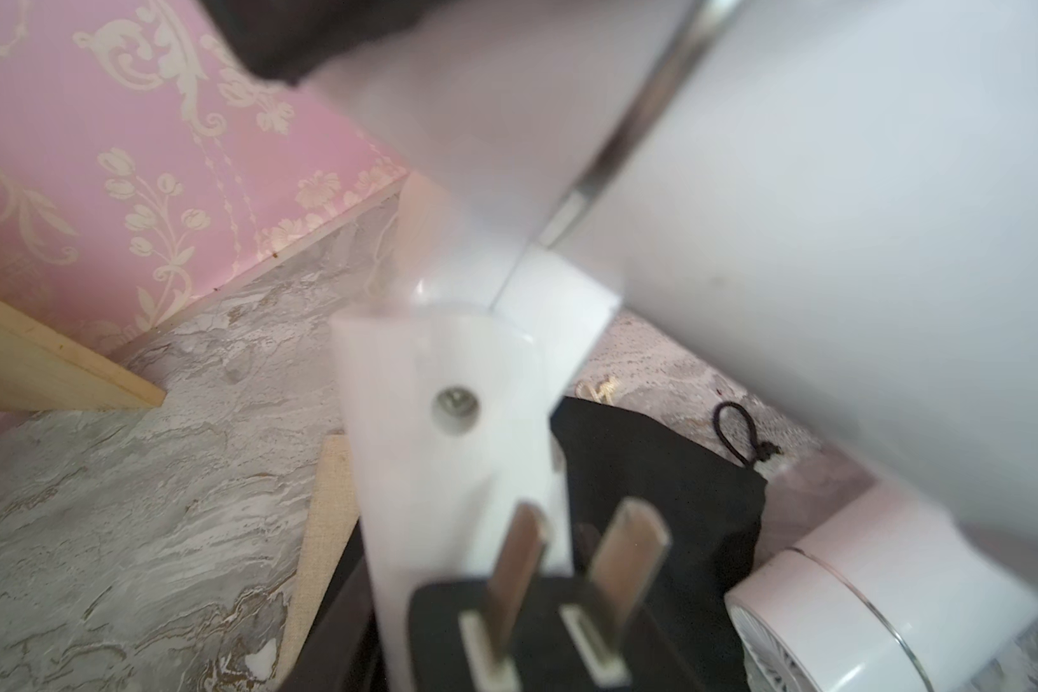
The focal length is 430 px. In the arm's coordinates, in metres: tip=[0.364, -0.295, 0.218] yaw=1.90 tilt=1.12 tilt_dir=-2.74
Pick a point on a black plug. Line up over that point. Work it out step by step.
Black plug: pixel (542, 624)
Spot straight below the gripper: (543, 611)
Offset right in the image ≈ 0.014 m
Offset up in the image ≈ -0.014 m
Image right, in the arm's axes = (cos(yaw), sin(yaw)) = (cos(1.90), sin(1.90)) = (-0.323, 0.946)
Image up, in the arm's axes = (-sin(yaw), cos(yaw)) = (-0.946, -0.323)
Move = offset right * image right + offset up * image up = 0.014 * (-0.323, 0.946) + (-0.014) * (-0.946, -0.323) = (0.009, 0.018) m
Target = tip + move = (0.364, -0.295) + (0.009, 0.018) = (0.373, -0.277) m
Length of the move = sqrt(0.009^2 + 0.018^2) = 0.02012 m
Lined up to begin with (within 0.02 m)? 0.02012 >= 0.02, so no
